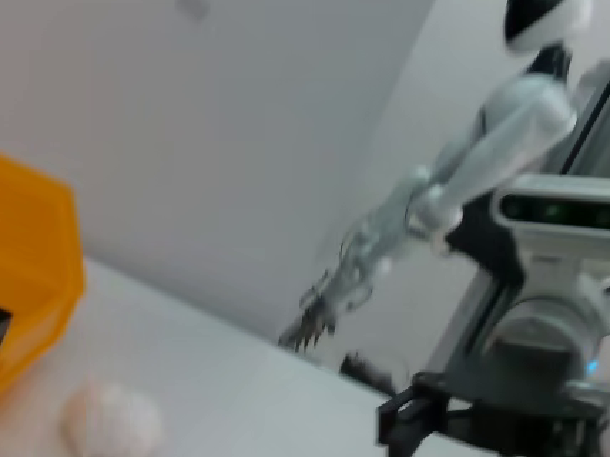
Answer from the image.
<question>Along the viewing direction, how far away is the point at (490, 413)?</question>
<answer>approximately 1.5 ft</answer>
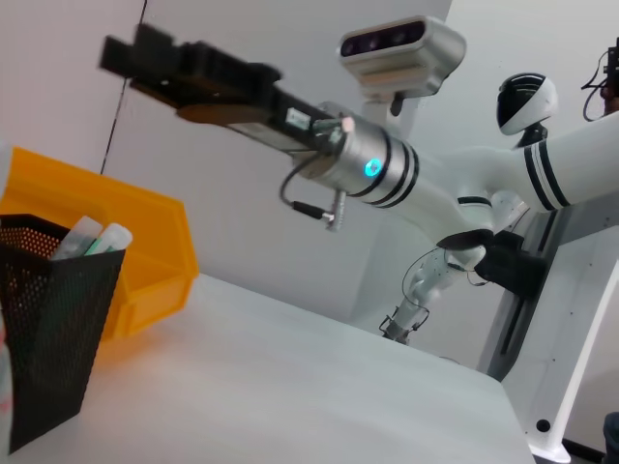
<question>Along the viewing direction, how far away is the pen holder at (48, 330)?</question>
<answer>approximately 1.0 ft</answer>
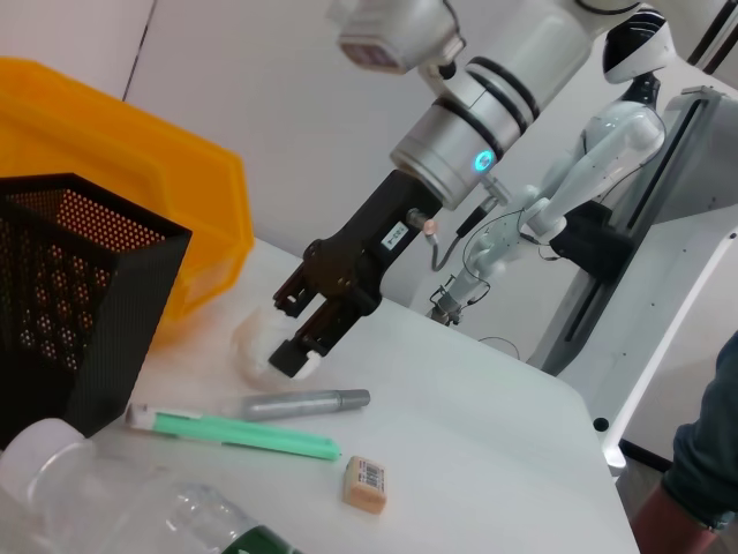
<question>Along the viewing direction, how far away is the point at (471, 274)?</question>
<answer>approximately 6.3 ft</answer>
